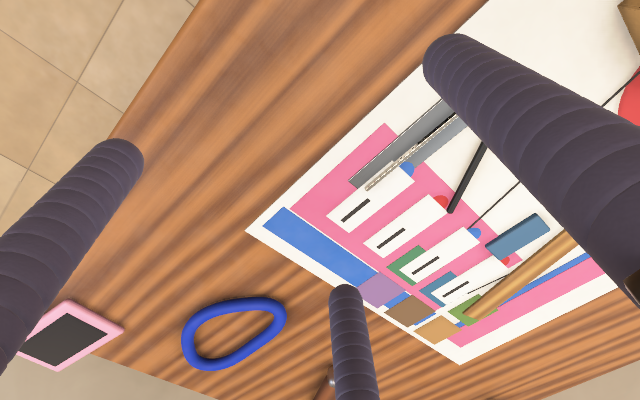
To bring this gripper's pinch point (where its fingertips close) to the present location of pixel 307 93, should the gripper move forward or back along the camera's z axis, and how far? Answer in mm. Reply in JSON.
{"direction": "forward", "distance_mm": 320}

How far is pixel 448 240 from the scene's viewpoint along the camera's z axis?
0.613 metres

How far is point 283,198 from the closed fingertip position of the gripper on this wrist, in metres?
0.413

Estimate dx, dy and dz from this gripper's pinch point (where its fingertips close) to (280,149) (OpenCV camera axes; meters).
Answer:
(-0.051, -0.066, 0.366)

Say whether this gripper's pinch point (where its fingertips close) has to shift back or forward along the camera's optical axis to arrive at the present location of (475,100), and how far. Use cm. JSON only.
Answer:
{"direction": "back", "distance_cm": 6.5}

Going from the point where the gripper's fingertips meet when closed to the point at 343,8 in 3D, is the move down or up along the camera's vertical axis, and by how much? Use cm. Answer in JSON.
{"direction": "up", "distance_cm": 21.4}

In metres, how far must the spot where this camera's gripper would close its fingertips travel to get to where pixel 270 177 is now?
0.400

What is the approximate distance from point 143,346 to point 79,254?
820 mm

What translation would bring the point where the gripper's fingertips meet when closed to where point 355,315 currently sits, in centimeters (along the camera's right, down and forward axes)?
(2.2, 5.8, 1.5)

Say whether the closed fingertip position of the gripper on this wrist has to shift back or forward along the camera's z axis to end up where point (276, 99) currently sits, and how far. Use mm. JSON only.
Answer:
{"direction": "forward", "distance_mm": 323}

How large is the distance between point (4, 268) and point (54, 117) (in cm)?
146.6

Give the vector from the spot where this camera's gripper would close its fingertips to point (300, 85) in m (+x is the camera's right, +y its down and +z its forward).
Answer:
(-0.019, -0.142, 0.314)

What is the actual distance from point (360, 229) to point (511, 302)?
38.8cm

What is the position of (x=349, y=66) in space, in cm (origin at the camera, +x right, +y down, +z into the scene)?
(3.7, -16.9, 44.3)

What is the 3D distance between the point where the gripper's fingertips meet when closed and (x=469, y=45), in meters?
0.075

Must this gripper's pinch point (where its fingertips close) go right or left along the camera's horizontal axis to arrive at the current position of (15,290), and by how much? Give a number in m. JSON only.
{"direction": "left", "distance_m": 0.055}

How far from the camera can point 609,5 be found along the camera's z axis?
41.0 cm

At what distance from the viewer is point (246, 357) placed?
0.776m

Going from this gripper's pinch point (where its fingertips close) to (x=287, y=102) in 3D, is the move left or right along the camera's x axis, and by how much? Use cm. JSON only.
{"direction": "left", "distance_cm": 3.7}

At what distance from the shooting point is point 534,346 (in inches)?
32.92
